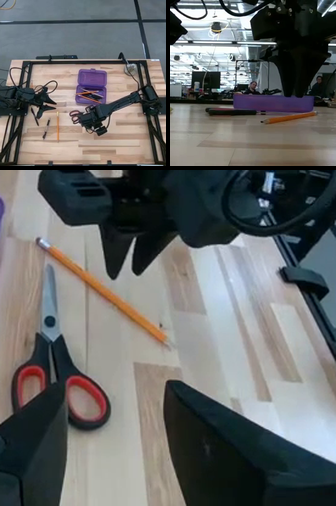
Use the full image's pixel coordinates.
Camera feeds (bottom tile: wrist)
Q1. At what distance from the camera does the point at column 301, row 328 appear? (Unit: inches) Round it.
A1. 19 inches

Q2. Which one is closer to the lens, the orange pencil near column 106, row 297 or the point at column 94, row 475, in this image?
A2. the point at column 94, row 475

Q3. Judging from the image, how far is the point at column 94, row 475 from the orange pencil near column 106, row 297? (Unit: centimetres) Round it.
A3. 18 centimetres

